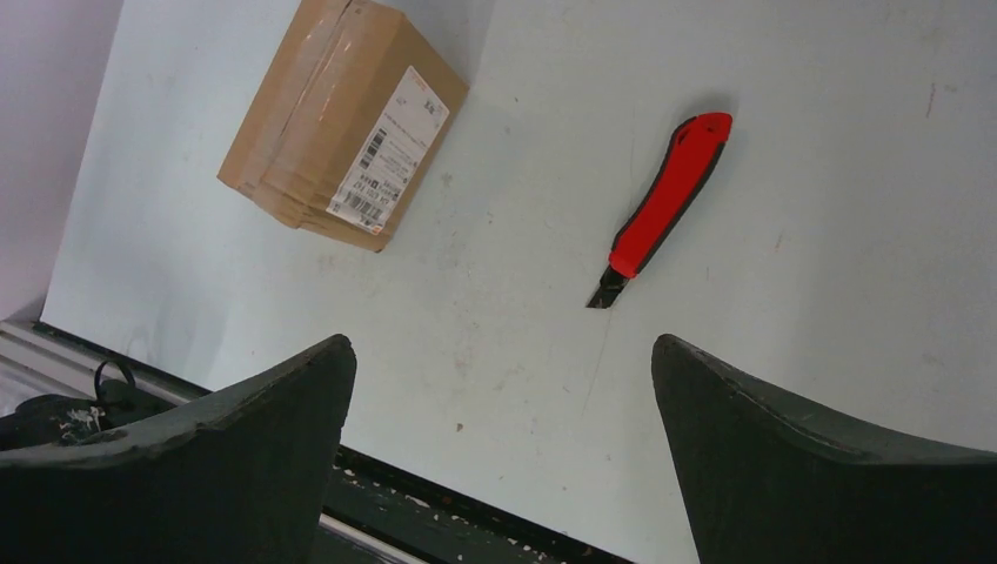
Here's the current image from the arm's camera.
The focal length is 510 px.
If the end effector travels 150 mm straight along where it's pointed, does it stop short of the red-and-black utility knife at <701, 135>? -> Yes
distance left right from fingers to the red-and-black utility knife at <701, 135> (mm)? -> Right by 151 mm
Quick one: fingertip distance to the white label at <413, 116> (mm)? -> 315 mm
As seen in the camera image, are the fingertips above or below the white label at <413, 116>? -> Below
